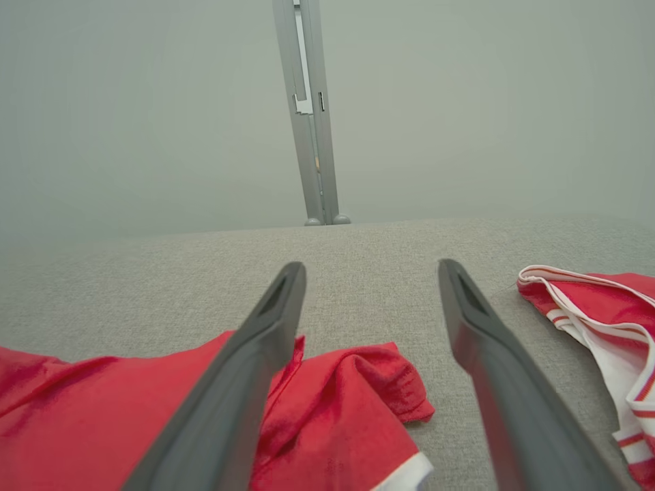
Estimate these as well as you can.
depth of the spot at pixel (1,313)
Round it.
0.35 meters

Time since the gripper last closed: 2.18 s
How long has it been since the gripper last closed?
It has been 2.18 s since the gripper last closed.

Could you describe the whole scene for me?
Two gripper fingers reach over a grey surface where red cloth items with white trim lie on the left and right. Behind them, a grey metal post stands against a plain pale background.

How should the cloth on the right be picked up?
Pinch a fold gently and lift slowly.

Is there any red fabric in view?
Yes, there is.

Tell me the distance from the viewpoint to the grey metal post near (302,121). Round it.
0.68 meters

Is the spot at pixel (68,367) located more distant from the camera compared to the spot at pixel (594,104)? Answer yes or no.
no

